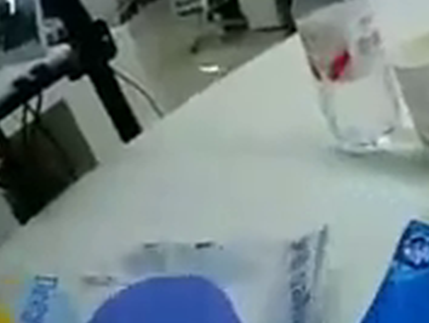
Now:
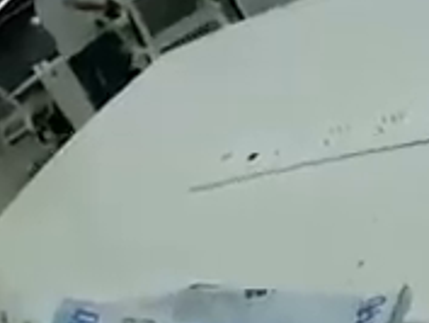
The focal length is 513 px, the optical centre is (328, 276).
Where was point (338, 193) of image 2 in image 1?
out of view
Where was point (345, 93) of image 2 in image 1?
out of view
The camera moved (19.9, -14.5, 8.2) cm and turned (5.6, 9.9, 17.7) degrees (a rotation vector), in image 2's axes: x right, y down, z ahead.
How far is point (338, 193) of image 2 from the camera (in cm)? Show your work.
In image 1: out of view, so can't triangulate
Estimated depth ≈ 30.8 cm
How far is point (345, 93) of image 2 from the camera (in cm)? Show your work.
In image 1: out of view, so can't triangulate
Estimated depth ≈ 41.9 cm
